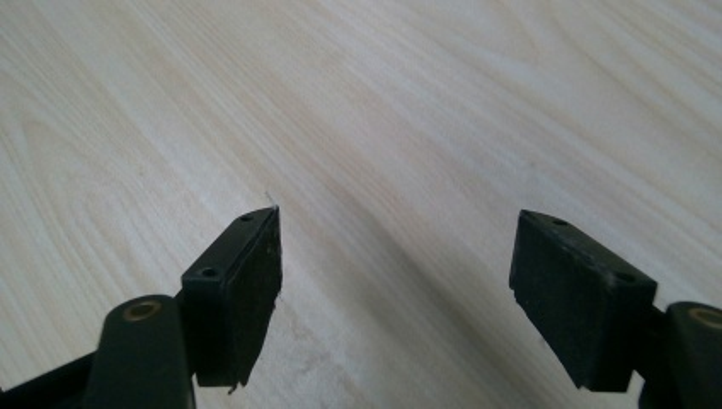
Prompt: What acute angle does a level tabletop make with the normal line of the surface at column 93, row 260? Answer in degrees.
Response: 90 deg

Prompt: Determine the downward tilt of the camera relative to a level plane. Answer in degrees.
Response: 78 deg

